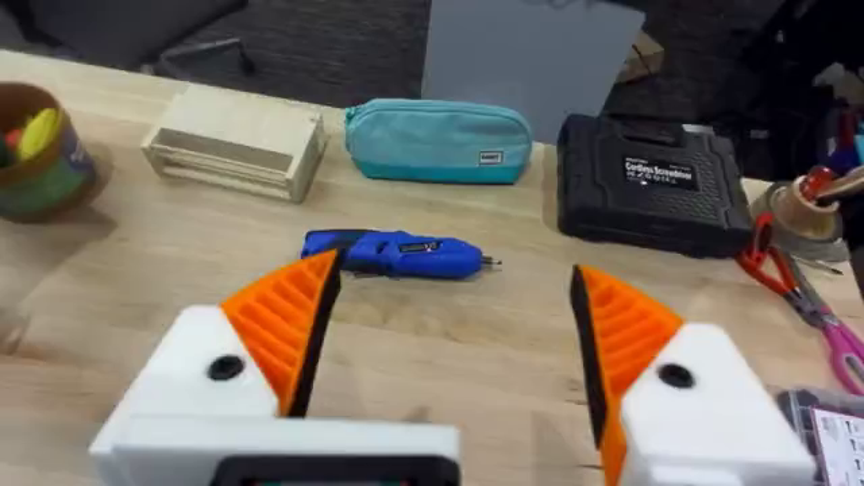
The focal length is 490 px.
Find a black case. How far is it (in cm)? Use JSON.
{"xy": [650, 182], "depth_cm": 59.8}
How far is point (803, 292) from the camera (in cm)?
59.6
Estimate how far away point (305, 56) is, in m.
2.076
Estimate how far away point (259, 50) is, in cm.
206.6
